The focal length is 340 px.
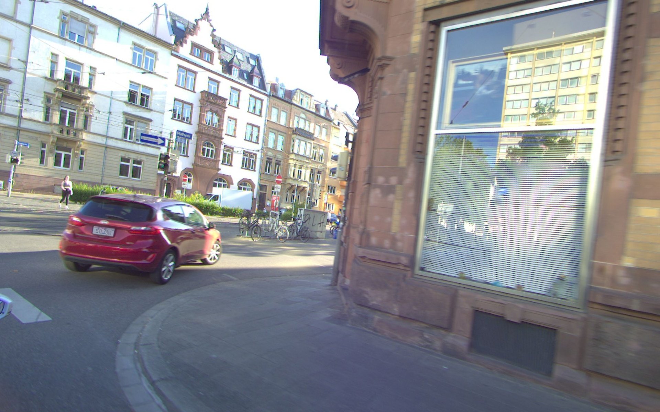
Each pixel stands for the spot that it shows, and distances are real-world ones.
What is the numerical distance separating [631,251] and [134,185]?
42.0m

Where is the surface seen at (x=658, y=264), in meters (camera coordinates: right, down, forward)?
(2.90, 0.42, 3.01)

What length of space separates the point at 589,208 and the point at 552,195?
2.11 feet

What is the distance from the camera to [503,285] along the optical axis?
12.8ft

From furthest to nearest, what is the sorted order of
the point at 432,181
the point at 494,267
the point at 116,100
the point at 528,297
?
the point at 116,100 → the point at 432,181 → the point at 494,267 → the point at 528,297

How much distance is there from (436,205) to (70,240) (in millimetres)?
5494

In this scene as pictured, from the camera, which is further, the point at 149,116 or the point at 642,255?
the point at 149,116

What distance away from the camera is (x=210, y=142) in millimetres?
42711

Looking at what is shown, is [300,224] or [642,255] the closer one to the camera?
[642,255]

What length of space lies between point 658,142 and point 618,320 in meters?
1.60

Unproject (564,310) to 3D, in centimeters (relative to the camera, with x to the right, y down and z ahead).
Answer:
(235, 92, 341)

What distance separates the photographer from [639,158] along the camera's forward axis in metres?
3.13

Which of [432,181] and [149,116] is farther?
[149,116]

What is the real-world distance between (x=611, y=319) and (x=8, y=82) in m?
41.5

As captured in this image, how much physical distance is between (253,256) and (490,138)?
8687 millimetres

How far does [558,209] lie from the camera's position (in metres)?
3.61

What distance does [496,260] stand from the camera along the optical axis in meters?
4.01

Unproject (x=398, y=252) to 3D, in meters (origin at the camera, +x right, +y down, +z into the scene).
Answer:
(0.86, 0.46, 4.34)

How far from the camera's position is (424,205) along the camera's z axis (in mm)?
4233

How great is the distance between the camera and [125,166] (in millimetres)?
41296

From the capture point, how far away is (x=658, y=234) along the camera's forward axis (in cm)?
302

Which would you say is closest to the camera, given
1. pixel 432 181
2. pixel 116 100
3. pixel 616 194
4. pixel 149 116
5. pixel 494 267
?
pixel 616 194

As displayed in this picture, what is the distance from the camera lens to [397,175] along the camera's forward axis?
4401 mm
